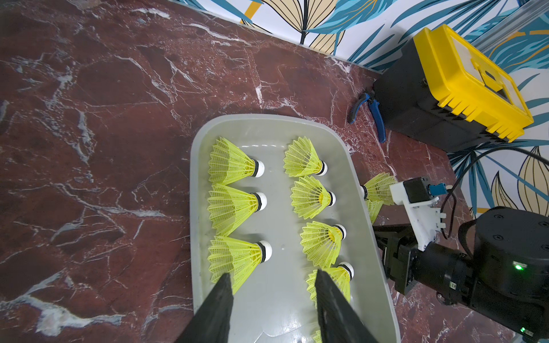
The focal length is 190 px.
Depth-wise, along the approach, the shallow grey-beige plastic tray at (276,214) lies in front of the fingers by 18.2cm.
